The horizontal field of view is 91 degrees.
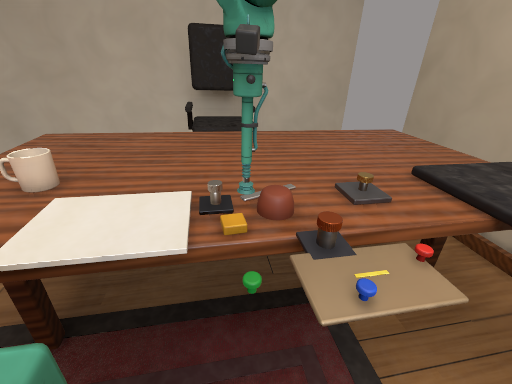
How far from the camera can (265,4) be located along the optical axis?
320 mm

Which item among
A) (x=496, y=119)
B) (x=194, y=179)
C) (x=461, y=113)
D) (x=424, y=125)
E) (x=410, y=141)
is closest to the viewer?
(x=194, y=179)

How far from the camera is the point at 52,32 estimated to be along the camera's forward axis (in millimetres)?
2594

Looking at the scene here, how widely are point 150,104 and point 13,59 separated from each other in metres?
1.36

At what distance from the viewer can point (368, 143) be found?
120.3 cm

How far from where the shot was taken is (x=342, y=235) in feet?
1.78

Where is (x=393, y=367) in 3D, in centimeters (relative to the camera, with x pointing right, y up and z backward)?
(55.0, -70.2, -101.1)

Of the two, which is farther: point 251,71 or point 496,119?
point 496,119

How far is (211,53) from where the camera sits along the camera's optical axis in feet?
8.27

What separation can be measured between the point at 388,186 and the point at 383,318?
0.80 metres

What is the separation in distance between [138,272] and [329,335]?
104.9 centimetres

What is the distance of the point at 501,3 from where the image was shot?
151.7cm

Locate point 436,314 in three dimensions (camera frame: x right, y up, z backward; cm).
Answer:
(88.5, -60.0, -124.0)

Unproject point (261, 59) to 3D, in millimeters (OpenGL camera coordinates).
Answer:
(7, 180, -343)

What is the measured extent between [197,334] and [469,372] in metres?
1.10

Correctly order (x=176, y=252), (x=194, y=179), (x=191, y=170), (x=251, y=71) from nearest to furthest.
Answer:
(x=251, y=71) → (x=176, y=252) → (x=194, y=179) → (x=191, y=170)

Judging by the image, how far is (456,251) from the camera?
168.4 cm

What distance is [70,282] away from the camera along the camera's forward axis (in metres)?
1.35

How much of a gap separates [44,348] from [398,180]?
2.897 feet

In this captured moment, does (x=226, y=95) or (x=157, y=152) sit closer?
(x=157, y=152)

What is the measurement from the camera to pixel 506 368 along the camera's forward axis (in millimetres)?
1021

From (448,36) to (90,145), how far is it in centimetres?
243.4

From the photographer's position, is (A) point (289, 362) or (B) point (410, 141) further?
(B) point (410, 141)
